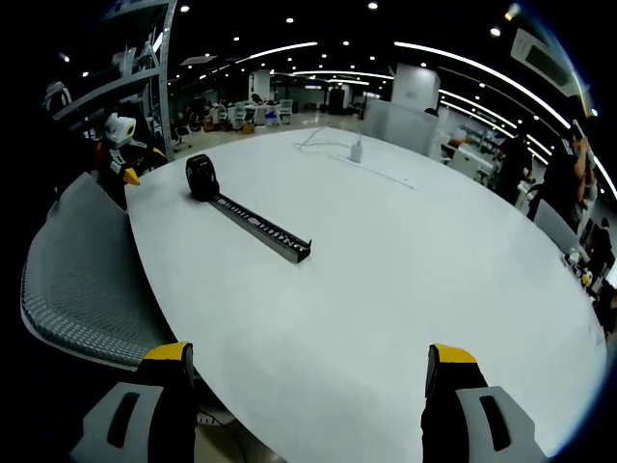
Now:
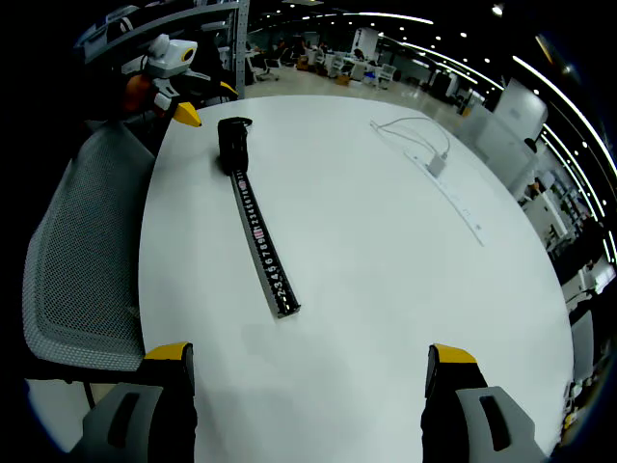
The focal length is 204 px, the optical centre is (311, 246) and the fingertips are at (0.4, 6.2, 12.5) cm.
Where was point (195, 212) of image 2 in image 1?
[188, 229]
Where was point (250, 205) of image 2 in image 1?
[236, 209]
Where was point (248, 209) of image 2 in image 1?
[236, 212]
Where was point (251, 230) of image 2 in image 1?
[246, 220]
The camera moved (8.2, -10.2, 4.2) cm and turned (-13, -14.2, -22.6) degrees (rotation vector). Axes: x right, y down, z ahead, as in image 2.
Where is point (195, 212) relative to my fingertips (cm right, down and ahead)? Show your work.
Same point in image 1: (188, 229)
Lens distortion: large, but it has little effect on this depth
Without the rotation = (188, 229) rotated by (13, 14.2, 22.6) degrees = (266, 150)
Parallax in x = 266 - 195 = 71 px
Pixels from centre = 266 - 311 = -45 px
Depth = (focal length * move right - pixels from centre * move ahead) / parallax = (204 * 8.2 - (-45) * 4.2) / 71 = (1672.8 - (-189)) / 71 = 1861.8 / 71 = 26.2 cm
Right of the camera ~ -17.0 cm
Down from the camera ~ -4.9 cm
From the fingertips = (right, down, depth) - fingertips = (-17.0, -4.9, 26.2) - (0.4, 6.2, 12.5) = (-17.4, -11.1, 13.7) cm
Between the fingers? no
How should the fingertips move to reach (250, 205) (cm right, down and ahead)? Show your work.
Same point in image 1: (236, 209)
Lens distortion: small
Without the rotation = (236, 209) rotated by (13, 14.2, 22.6) degrees = (314, 145)
Parallax in x = 314 - 250 = 64 px
Pixels from centre = 314 - 311 = 3 px
Depth = (focal length * move right - pixels from centre * move ahead) / parallax = (204 * 8.2 - 3 * 4.2) / 64 = (1672.8 - 12.6) / 64 = 1660.2 / 64 = 25.9 cm
Right of the camera ~ -8.1 cm
Down from the camera ~ -5.3 cm
From the fingertips = (right, down, depth) - fingertips = (-8.1, -5.3, 25.9) - (0.4, 6.2, 12.5) = (-8.5, -11.5, 13.4) cm
Between the fingers? no
